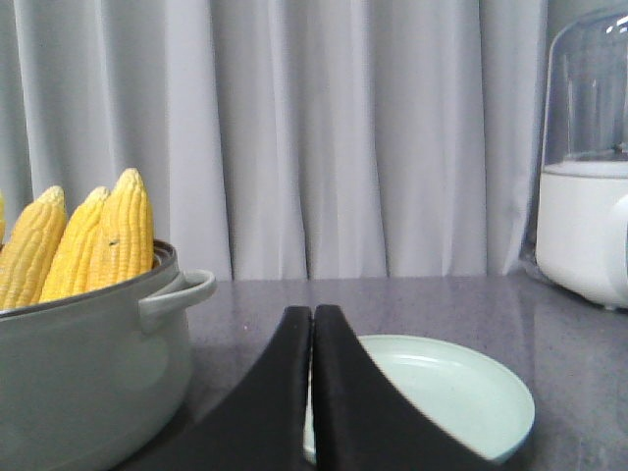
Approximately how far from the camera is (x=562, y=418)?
0.383m

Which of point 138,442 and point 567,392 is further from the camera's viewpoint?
point 567,392

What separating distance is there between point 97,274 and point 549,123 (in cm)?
62.7

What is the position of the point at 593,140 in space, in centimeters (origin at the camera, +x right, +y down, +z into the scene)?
(37.0, -10.6, 66.2)

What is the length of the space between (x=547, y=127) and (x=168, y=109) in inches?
22.24

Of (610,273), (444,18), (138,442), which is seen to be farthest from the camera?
(444,18)

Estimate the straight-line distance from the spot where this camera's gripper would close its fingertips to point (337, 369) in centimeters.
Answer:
3.4

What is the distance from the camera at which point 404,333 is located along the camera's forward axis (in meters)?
0.548

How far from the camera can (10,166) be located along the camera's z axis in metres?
0.802

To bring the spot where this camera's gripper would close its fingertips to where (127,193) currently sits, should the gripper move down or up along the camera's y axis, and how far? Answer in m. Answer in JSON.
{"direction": "up", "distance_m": 0.053}

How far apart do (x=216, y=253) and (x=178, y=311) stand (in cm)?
41.7

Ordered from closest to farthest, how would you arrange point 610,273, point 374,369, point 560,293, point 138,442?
point 374,369 → point 138,442 → point 610,273 → point 560,293

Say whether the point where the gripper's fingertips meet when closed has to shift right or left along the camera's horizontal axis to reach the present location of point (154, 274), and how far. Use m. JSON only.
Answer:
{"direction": "left", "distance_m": 0.115}

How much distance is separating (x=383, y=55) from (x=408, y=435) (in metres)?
0.728

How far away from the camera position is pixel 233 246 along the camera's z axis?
79.5 centimetres

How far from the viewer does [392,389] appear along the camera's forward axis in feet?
0.268

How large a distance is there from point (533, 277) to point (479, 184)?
0.514 feet

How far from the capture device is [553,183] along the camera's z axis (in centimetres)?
64.9

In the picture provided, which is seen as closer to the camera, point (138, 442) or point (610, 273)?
point (138, 442)

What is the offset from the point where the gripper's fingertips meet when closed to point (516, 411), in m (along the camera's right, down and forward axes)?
(0.141, 0.105, 0.228)

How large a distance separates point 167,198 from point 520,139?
0.556 meters

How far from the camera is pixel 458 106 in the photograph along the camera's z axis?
0.728 m

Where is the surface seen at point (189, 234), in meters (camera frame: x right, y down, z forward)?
(-0.202, 0.023, 0.781)

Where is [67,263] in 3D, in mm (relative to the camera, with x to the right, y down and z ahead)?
(-205, 36, 404)

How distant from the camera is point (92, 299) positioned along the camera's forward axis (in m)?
0.300

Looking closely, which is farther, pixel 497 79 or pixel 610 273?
pixel 497 79

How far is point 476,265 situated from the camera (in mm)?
773
